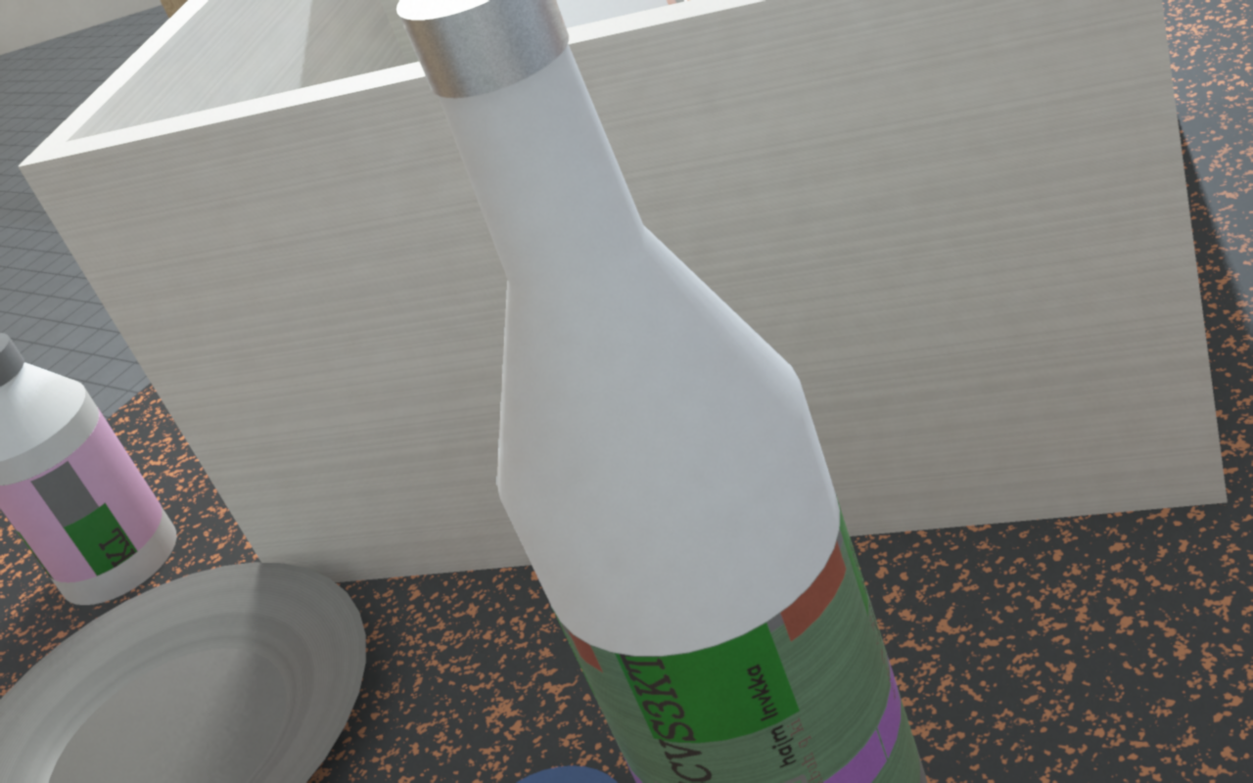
Find the depth of pixel (448, 644). Tell me briefly. From the lens, pixel (448, 644) is about 0.613 metres away.
Find the depth of pixel (1217, 303). Tell me briefly. From the lens, pixel (1217, 303) is about 0.631 metres away.
Find the depth of pixel (168, 753). Tell me briefly. From the lens, pixel (168, 753) is about 0.608 metres away.
Find the depth of pixel (1208, 327). Tell me briefly. From the lens, pixel (1208, 327) is about 0.620 metres away.
Find the depth of pixel (555, 370). Tell me briefly. From the lens, pixel (555, 370) is about 0.325 metres away.
